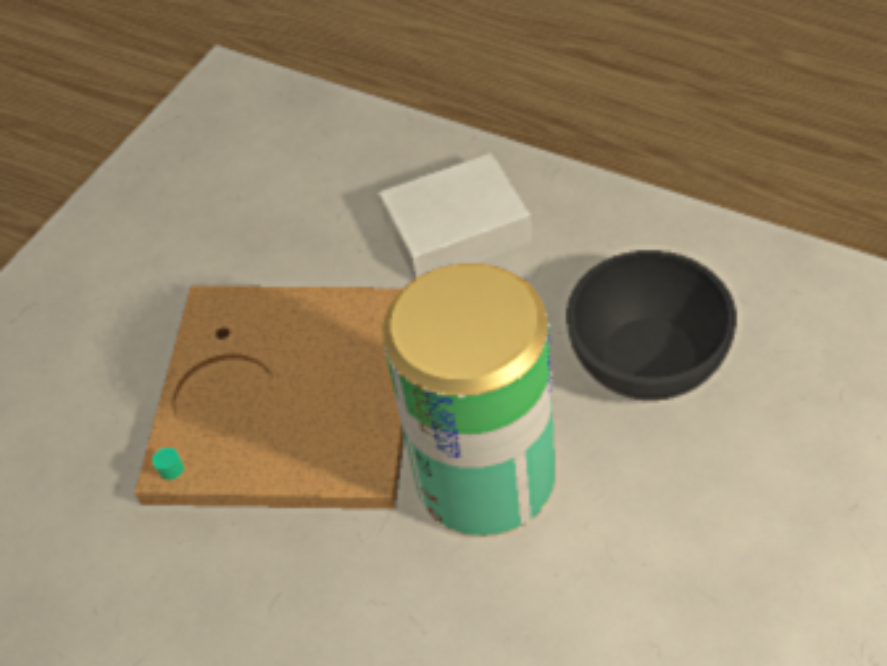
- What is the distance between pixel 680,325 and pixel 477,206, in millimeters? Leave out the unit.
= 126
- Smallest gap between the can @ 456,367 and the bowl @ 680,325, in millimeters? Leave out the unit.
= 31
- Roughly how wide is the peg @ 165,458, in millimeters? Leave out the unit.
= 12
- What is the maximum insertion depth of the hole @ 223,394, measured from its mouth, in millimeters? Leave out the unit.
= 4
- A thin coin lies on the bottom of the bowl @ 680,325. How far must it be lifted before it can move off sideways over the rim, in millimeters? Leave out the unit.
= 33
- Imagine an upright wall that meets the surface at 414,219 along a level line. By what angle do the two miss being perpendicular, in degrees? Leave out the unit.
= 1
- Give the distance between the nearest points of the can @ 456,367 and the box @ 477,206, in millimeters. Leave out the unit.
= 93
